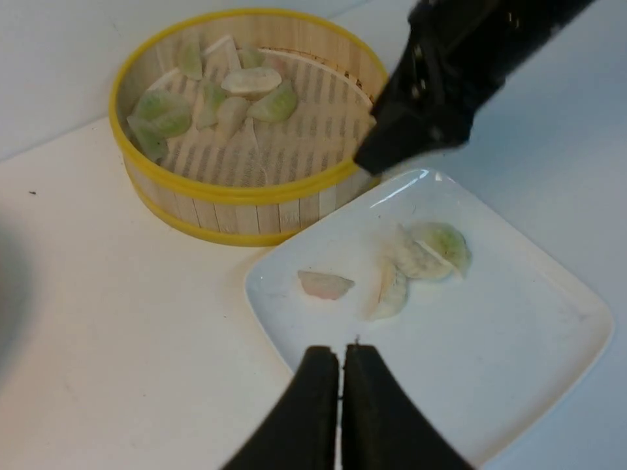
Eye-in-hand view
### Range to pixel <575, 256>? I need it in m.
That's 0.531 m.

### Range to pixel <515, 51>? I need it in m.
That's 0.328 m.

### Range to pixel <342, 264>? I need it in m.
That's 0.521 m.

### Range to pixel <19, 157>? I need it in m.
That's 0.605 m.

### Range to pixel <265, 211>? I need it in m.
That's 0.503 m.

